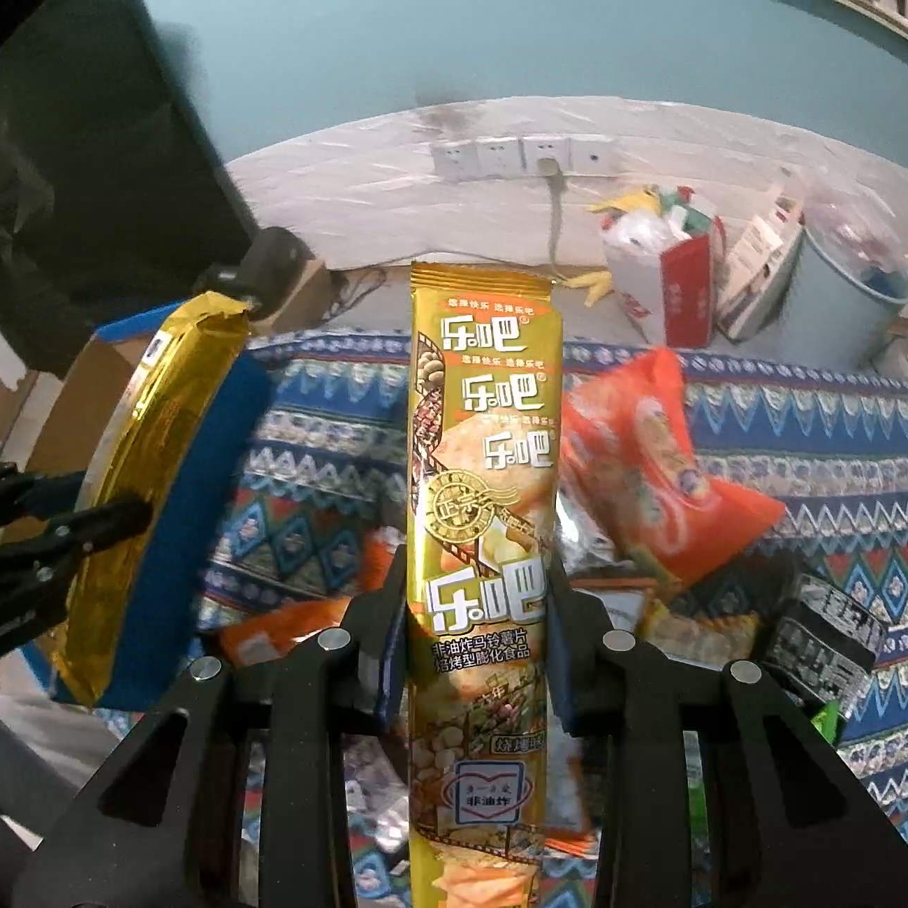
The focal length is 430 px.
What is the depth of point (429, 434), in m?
0.100
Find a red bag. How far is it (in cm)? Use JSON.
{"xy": [624, 445], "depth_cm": 23.9}
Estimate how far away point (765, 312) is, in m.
0.656
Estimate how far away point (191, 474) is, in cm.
26.6
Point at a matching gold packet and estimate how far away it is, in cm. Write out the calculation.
Position in the image: (485, 379)
Edge pixels: (408, 586), (545, 588)
Size in pixels = √((545 − 408)² + (588 − 586)²) = 137 px
Real size ≈ 3.2 cm
Distance from the camera = focal length × real size ÷ size in pixels = 430 × 3.2 ÷ 137 = 10.0 cm
